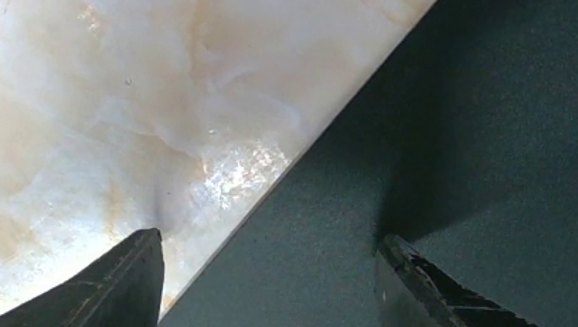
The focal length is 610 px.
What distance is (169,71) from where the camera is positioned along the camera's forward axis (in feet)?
0.42

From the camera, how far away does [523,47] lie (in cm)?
12.5

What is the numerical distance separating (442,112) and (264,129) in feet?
0.13

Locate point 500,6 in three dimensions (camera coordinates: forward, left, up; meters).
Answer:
(0.120, -0.041, 0.030)

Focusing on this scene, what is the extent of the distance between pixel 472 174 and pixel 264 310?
0.07 m

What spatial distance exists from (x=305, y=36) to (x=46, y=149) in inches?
2.60

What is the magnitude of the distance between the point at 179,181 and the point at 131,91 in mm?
25

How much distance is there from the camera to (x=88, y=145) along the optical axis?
14.0 cm

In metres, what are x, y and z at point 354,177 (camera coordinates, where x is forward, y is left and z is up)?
(0.143, -0.015, -0.003)

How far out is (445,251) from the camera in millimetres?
154

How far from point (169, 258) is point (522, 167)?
8.9 centimetres

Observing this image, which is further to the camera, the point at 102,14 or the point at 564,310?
the point at 564,310

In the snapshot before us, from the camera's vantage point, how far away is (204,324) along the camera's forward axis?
0.17 metres

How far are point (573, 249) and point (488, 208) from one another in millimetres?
26

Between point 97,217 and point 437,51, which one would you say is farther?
point 97,217

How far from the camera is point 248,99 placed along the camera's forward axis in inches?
5.21

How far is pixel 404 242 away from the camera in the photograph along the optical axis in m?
0.14

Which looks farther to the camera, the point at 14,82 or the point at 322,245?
the point at 322,245

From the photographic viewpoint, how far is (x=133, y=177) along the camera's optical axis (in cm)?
14.4

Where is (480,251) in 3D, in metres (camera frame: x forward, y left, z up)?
(0.154, -0.047, -0.022)

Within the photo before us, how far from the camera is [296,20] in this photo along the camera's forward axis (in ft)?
0.40
